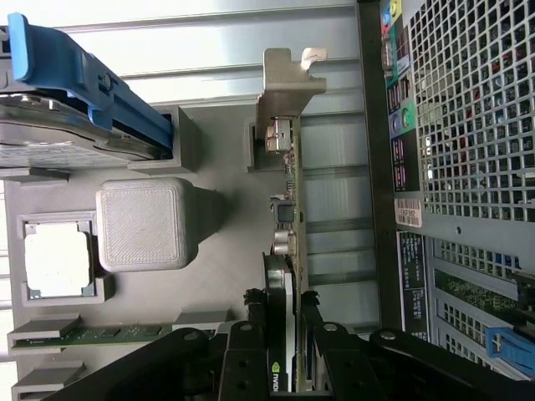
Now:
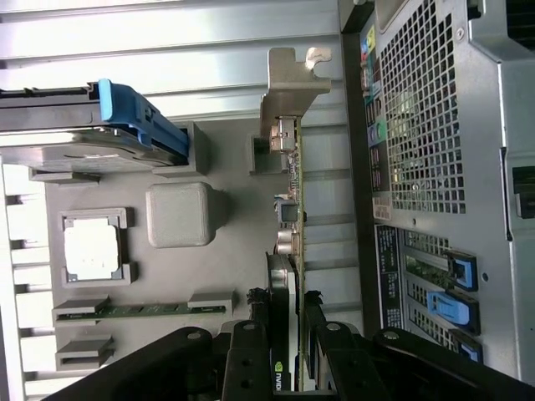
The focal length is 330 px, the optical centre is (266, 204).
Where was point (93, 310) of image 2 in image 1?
[58, 334]
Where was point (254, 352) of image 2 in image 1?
on the gripper
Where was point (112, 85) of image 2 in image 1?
[29, 27]
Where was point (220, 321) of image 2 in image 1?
hidden
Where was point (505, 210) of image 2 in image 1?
out of view
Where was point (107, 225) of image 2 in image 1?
[76, 231]
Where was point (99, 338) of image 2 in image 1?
[68, 366]
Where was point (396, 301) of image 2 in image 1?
[422, 322]
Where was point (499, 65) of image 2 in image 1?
out of view
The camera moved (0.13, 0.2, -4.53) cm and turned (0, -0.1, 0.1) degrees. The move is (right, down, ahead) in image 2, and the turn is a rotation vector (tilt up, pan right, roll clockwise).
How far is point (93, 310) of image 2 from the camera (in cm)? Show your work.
Match in image 1: (58, 334)
Lens distortion: small
Corrected for the turn = (58, 334) rotated by (0, 0.1, -0.1) degrees = (59, 334)
Disparity in x = 59 - 93 = -34 px
Pixels from centre = 59 - 266 = -207 px
Depth = (focal length * move right - pixels from centre * move ahead) / disparity = (330 * 0.13 - (-207) * (-4.53)) / (-34) = (42.9 - 937.71) / (-34) = -894.81 / (-34) = 26.3 cm
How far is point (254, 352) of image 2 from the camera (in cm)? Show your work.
Match in image 1: it moves with the camera, so can't triangulate
Depth ≈ 8.9 cm
